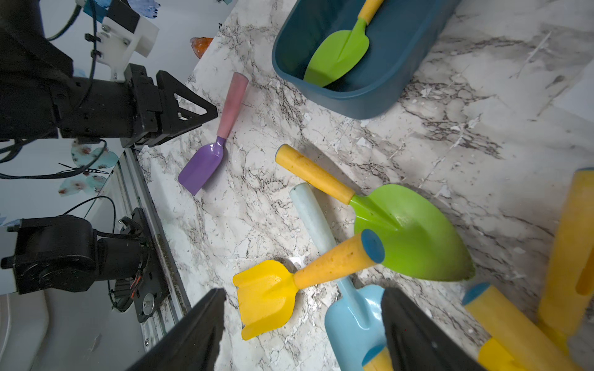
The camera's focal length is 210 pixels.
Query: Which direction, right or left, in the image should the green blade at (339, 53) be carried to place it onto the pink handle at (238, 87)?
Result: Left.
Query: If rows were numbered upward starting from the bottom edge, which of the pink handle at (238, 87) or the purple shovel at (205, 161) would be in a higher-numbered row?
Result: The pink handle.
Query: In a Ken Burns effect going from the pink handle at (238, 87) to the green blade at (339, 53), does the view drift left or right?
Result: Right.
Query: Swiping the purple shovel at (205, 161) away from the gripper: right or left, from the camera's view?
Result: Left.
